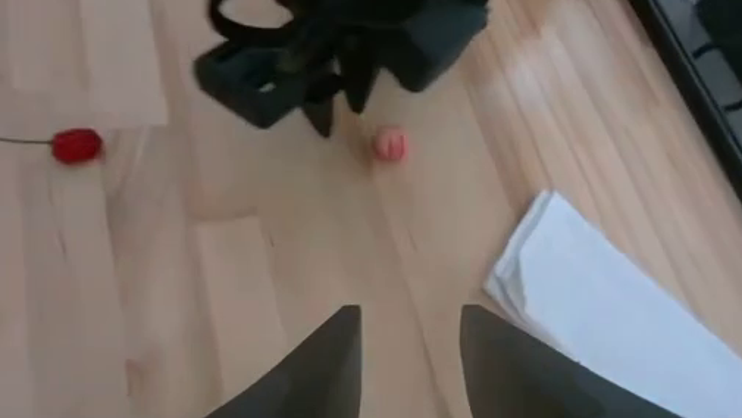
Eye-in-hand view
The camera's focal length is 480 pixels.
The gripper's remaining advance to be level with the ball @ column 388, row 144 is 28 cm.
